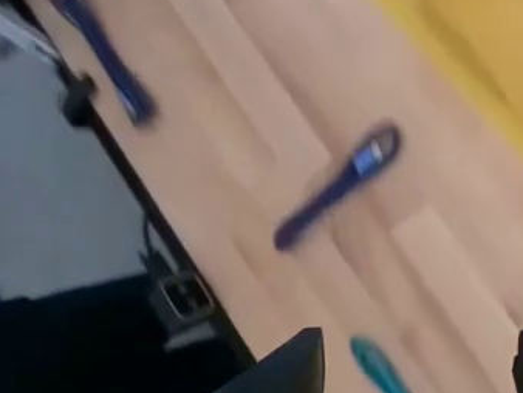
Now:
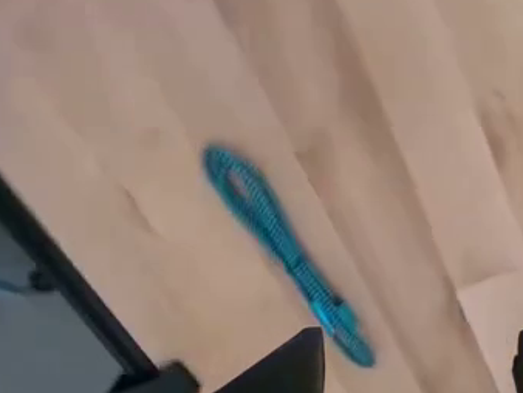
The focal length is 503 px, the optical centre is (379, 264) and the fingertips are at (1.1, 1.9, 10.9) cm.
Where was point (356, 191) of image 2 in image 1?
[437, 359]
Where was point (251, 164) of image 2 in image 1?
[374, 346]
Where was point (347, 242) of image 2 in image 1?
[438, 391]
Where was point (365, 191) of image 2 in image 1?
[443, 358]
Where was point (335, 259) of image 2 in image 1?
out of view
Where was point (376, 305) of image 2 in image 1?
out of view
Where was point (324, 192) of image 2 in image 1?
[418, 361]
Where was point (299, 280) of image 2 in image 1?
out of view
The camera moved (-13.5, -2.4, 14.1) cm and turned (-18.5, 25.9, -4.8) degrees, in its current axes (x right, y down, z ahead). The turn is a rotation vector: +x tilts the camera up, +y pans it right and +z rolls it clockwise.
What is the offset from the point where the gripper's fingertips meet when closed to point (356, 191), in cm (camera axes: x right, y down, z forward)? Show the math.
In image 1: (437, 359)
Lens distortion: small
Without the rotation = (437, 359) rotated by (18.5, -25.9, 4.8) degrees = (200, 188)
Disparity in x = 200 − 356 = -156 px
Pixels from centre = 200 − 379 = -179 px
Depth = (focal length × move right − pixels from centre × move ahead) ÷ disparity = (503 × (-13.5) − (-179) × 14.1) ÷ (-156) = (-6790.5 − (-2523.9)) ÷ (-156) = -4266.6 ÷ (-156) = 27.4 cm
Right of the camera = (x − centre x) × depth ÷ focal length = (356 − 379) × 27.4 ÷ 503 = -1.3 cm
Down from the camera = (y − centre y) × depth ÷ focal length = (191 − 264) × 27.4 ÷ 503 = -4.0 cm
Offset = (right, down, depth) − fingertips = (-1.3, -4.0, 27.4) − (1.1, 1.9, 10.9) = (-2.4, -5.9, 16.5) cm
If I closed now, would that point be between the fingertips? no
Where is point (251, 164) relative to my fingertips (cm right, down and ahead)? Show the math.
In image 1: (374, 346)
Lens distortion: small
Without the rotation = (374, 346) rotated by (18.5, -25.9, 4.8) degrees = (126, 168)
Disparity in x = 126 − 251 = -125 px
Pixels from centre = 126 − 379 = -253 px
Depth = (focal length × move right − pixels from centre × move ahead) ÷ disparity = (503 × (-13.5) − (-253) × 14.1) ÷ (-125) = (-6790.5 − (-3567.3)) ÷ (-125) = -3223.2 ÷ (-125) = 25.8 cm
Right of the camera = (x − centre x) × depth ÷ focal length = (251 − 379) × 25.8 ÷ 503 = -6.6 cm
Down from the camera = (y − centre y) × depth ÷ focal length = (164 − 264) × 25.8 ÷ 503 = -5.1 cm
Offset = (right, down, depth) − fingertips = (-6.6, -5.1, 25.8) − (1.1, 1.9, 10.9) = (-7.7, -7.0, 14.9) cm
If I closed now, would that point be between the fingertips? no
